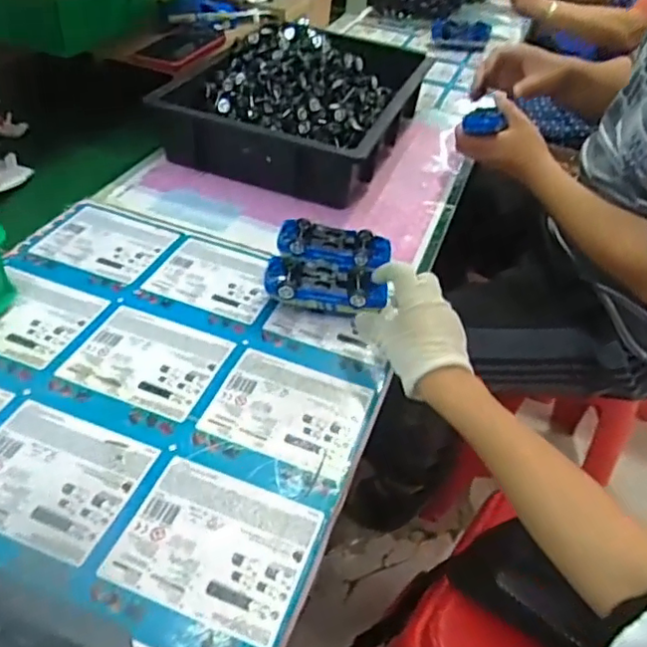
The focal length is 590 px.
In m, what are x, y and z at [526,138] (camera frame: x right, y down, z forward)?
(0.281, -0.256, 0.822)

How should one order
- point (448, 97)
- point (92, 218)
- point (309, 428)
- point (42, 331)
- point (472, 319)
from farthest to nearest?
point (448, 97) → point (472, 319) → point (92, 218) → point (42, 331) → point (309, 428)

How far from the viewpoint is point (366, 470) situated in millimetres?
1208

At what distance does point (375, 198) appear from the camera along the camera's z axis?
0.843 metres

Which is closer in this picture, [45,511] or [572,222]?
[45,511]

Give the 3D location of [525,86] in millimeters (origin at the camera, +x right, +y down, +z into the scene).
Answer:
(308, -363, 905)

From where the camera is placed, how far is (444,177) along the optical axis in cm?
89.6

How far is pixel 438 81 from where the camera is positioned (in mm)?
1234

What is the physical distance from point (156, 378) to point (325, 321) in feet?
0.584

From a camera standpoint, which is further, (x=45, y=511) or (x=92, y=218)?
(x=92, y=218)

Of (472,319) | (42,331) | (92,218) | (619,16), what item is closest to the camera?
(42,331)

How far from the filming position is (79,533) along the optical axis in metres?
0.437

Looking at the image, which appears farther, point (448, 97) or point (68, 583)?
point (448, 97)

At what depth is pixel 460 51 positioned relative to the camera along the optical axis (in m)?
1.373

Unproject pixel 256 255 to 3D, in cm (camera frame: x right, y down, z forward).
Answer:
(-8.1, -8.3, 71.7)

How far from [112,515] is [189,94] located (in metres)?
0.639

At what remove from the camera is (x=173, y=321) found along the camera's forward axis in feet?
2.023

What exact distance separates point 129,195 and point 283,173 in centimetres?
20.7

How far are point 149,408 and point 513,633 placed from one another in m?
0.437

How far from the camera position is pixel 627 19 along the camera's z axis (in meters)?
1.326

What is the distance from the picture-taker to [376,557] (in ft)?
3.915

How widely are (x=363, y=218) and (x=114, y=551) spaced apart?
0.528 m

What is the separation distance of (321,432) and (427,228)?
376mm
